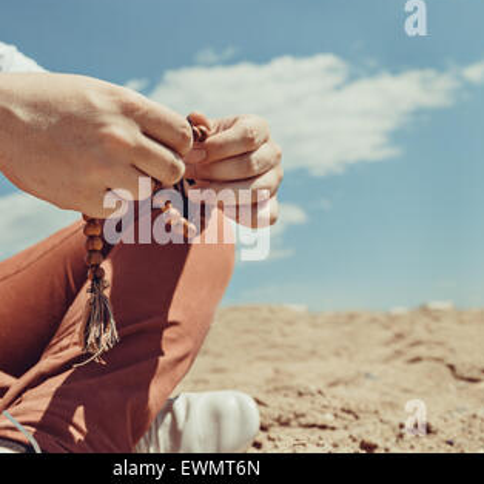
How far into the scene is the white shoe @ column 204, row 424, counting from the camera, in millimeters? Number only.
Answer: 868
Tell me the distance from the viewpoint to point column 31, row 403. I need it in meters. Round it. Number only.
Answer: 0.73
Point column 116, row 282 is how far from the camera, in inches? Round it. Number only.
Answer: 32
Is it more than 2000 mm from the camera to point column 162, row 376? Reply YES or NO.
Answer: NO
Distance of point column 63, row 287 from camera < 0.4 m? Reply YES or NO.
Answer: NO
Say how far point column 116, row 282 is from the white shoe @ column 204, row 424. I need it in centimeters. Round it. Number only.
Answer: 17
